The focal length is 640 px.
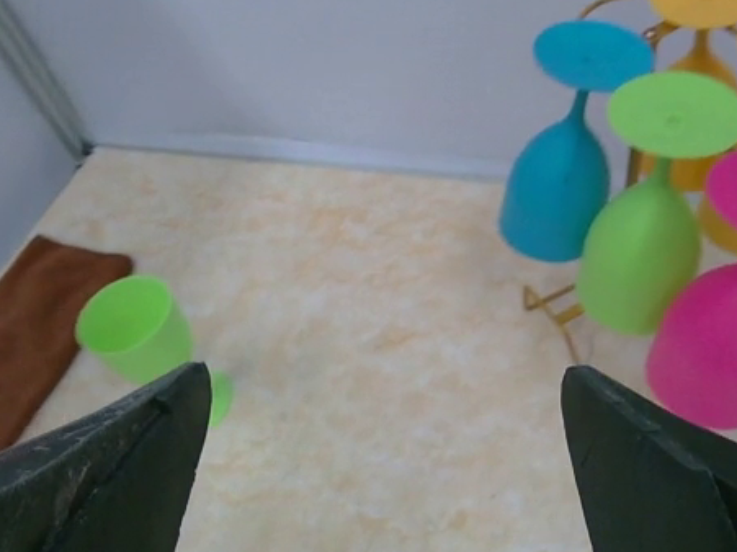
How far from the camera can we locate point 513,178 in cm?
48.4

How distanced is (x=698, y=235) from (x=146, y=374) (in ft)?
1.50

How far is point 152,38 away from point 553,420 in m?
0.69

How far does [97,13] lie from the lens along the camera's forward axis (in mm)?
852

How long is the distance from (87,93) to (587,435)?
102.0cm

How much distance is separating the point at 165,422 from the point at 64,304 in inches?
29.44

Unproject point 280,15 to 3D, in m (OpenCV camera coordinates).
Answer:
(-0.103, -0.308, 0.766)

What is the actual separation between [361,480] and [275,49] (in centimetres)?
53.1

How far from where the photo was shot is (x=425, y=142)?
0.85 m

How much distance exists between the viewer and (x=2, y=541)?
71 mm

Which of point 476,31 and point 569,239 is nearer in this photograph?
point 569,239

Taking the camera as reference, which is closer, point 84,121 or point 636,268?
point 636,268

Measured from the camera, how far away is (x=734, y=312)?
1.138 feet

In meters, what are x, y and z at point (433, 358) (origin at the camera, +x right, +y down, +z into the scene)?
(0.069, 0.087, 0.669)

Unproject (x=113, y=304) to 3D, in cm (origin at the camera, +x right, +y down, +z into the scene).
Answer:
(-23.2, 2.6, 59.5)

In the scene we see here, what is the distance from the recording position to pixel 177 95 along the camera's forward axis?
92.7 centimetres

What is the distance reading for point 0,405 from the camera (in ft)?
2.35

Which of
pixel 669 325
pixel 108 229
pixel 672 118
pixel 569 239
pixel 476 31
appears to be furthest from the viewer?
pixel 108 229

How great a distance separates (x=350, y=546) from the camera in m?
0.57

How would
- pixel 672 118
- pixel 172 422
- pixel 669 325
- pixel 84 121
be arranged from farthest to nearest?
pixel 84 121 > pixel 669 325 > pixel 672 118 > pixel 172 422

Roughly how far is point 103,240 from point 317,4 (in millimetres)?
421

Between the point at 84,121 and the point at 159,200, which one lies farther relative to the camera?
the point at 84,121

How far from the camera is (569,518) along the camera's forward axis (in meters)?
0.54
